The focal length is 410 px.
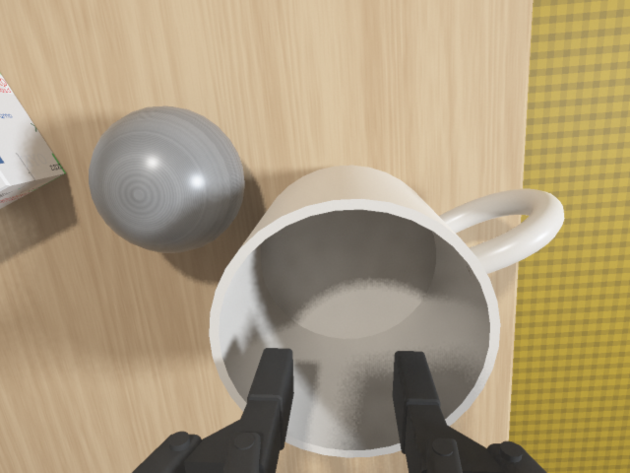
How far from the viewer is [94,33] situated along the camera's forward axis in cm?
17.8

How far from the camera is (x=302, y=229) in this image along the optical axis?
0.193 metres

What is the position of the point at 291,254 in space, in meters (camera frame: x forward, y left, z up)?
(0.197, 0.011, -0.009)

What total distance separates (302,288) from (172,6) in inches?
5.30

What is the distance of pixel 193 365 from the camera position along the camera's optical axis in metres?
0.222

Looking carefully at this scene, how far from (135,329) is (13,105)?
11.6 centimetres

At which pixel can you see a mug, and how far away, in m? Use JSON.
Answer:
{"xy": [368, 301], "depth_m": 0.202}

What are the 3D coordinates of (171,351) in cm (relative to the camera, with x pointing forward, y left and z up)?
(22.1, 7.5, -6.1)

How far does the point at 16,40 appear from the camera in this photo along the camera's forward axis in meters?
0.180

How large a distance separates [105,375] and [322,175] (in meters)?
0.165

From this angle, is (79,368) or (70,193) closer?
(70,193)

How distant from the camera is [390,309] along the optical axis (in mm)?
203

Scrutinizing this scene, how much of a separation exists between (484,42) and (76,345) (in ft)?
0.808

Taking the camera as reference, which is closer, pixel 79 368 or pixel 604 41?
pixel 79 368

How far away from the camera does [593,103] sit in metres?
0.762

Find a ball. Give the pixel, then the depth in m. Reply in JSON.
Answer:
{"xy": [166, 179], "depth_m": 0.138}

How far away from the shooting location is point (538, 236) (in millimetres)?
125

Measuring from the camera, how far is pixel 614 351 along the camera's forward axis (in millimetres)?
906
